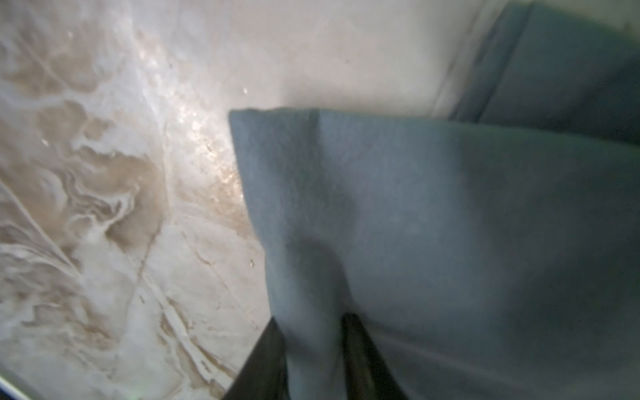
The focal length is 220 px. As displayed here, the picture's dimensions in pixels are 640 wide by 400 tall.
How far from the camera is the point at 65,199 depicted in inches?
3.73

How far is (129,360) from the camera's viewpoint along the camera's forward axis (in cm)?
12.5

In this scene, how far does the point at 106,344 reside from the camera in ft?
0.40

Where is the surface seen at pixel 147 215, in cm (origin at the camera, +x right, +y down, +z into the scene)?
(-7.0, 0.7, 9.4)

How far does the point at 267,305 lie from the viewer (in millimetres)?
104

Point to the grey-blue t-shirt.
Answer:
(450, 225)

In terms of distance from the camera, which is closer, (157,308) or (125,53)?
(125,53)

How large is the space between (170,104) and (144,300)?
0.09 metres

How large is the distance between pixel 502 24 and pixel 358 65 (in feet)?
0.14

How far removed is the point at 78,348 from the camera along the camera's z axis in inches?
4.94

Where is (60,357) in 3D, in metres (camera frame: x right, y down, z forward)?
(-0.147, 0.086, 0.129)

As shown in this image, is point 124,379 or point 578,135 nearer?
point 578,135

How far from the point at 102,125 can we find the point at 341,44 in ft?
0.30

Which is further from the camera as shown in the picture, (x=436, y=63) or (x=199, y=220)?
(x=199, y=220)

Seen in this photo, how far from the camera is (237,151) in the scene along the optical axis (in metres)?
0.08

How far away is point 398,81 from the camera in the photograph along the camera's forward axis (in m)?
0.07

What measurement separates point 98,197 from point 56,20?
5.8cm

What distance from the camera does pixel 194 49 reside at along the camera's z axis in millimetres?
73
